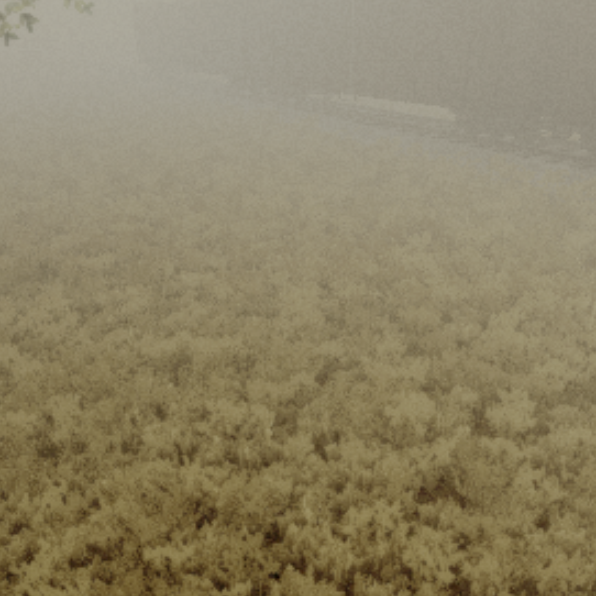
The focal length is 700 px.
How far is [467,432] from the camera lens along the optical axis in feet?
26.9

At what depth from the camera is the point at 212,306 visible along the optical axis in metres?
12.2

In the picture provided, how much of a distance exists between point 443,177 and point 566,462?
13.6m

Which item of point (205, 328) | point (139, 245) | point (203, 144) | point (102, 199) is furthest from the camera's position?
point (203, 144)

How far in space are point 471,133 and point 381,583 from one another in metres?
20.2

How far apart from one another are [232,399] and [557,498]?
3.87 meters

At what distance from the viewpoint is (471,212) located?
58.7ft

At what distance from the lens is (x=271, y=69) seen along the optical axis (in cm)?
3417

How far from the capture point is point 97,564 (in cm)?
629

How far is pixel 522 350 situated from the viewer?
9831 millimetres

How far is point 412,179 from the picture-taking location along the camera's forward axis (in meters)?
21.0

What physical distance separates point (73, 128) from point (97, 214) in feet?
51.4

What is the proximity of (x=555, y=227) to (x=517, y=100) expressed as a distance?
661 cm

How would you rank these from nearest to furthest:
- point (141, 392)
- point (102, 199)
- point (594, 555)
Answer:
point (594, 555), point (141, 392), point (102, 199)

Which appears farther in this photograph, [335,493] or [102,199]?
[102,199]

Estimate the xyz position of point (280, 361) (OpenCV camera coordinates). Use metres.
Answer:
(-0.27, 0.94, 9.86)

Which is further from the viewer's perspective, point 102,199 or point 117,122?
point 117,122

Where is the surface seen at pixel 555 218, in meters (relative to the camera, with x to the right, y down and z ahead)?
(5.60, -1.63, 16.11)

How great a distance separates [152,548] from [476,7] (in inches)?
785

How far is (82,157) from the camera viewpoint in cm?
2550

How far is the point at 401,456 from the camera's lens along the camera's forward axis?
25.8 feet

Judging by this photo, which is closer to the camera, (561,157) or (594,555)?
(594,555)
